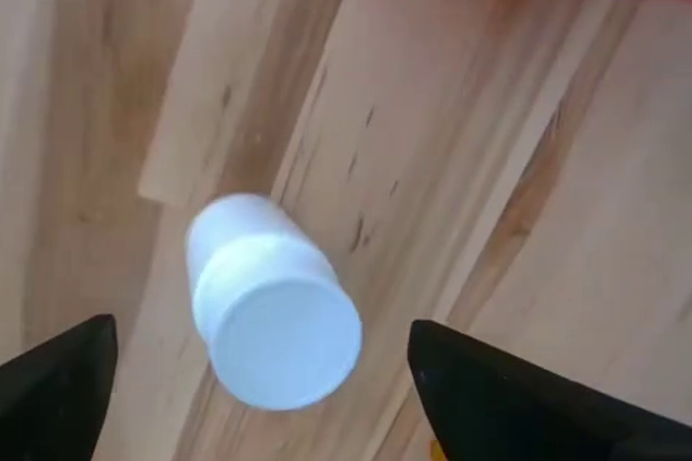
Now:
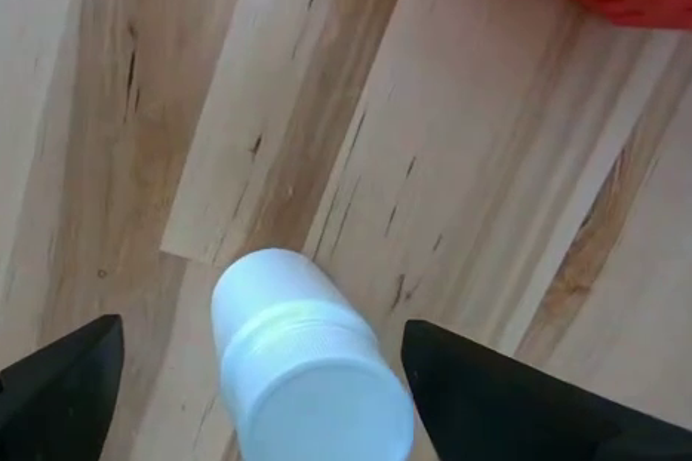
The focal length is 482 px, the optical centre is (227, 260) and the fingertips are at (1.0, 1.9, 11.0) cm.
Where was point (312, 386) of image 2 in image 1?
[272, 302]
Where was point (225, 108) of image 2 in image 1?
[197, 62]
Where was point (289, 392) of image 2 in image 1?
[252, 307]
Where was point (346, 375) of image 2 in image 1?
[301, 290]
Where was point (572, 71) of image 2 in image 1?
[519, 24]
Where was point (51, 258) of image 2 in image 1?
[34, 204]
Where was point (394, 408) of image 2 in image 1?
[344, 321]
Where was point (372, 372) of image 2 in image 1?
[326, 290]
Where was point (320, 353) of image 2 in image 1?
[280, 275]
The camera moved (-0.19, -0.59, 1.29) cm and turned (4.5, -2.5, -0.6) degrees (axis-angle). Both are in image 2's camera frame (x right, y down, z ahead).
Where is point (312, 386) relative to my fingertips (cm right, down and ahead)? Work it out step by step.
Match in image 1: (272, 302)
Lens distortion: small
With the camera's turn undone = (272, 302) rotated by (-4.5, 2.5, 0.6) degrees = (293, 341)
Disparity in y = 341 - 386 = -45 px
Pixels from centre = 341 - 260 = 81 px
Depth = (focal length × move down - pixels from centre × move ahead) / disparity = (482 × (-0.59) - 81 × 1.29) / (-45) = (-284.38 - 104.49) / (-45) = -388.87 / (-45) = 8.6 cm
Right of the camera = (x - centre x) × depth / focal length = (312 - 227) × 8.6 / 482 = 1.5 cm
Down from the camera = (y - centre y) × depth / focal length = (386 - 260) × 8.6 / 482 = 2.2 cm
Offset = (right, down, depth) - fingertips = (1.5, 2.2, 8.6) - (1.0, 1.9, 11.0) = (0.5, 0.3, -2.4) cm
If I closed now, would that point be between the fingertips? yes
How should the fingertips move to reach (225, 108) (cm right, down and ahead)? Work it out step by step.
Match in image 1: (197, 62)
Lens distortion: small
With the camera's turn undone = (197, 62) rotated by (-4.5, 2.5, 0.6) degrees = (220, 105)
Disparity in x = 220 - 225 = -5 px, too small to triangulate
Estimated depth ≈ 14.3 cm
Right of the camera = (x - centre x) × depth / focal length = (225 - 227) × 14.3 / 482 = -0.1 cm
Down from the camera = (y - centre y) × depth / focal length = (108 - 260) × 14.3 / 482 = -4.5 cm
Offset = (right, down, depth) - fingertips = (-0.1, -4.5, 14.3) - (1.0, 1.9, 11.0) = (-1.1, -6.4, 3.3) cm
If I closed now, would that point be between the fingertips? no
